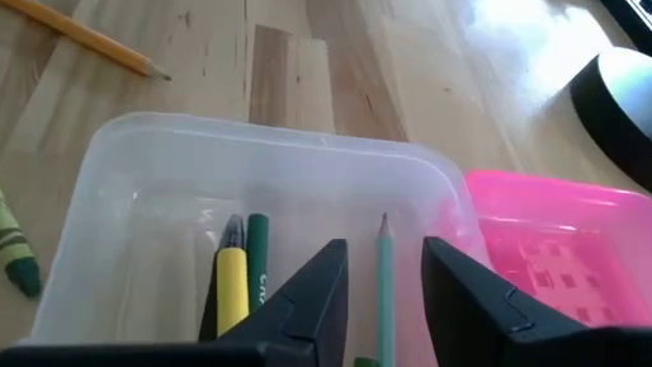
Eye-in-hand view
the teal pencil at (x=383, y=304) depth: 150 mm
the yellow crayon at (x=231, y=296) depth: 128 mm
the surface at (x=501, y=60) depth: 310 mm
